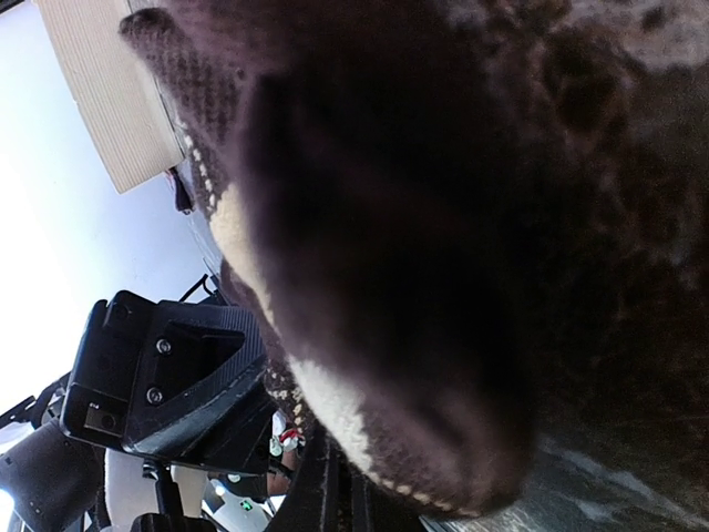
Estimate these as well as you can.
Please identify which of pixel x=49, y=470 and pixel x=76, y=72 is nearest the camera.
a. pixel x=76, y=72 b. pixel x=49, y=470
b
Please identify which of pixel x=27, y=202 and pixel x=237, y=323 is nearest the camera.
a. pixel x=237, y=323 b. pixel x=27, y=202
a
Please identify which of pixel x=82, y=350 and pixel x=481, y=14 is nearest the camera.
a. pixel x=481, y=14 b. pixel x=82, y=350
a
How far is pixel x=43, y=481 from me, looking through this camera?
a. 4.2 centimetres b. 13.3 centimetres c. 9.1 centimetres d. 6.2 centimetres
b
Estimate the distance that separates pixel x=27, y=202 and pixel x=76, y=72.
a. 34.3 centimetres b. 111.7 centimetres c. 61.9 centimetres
c
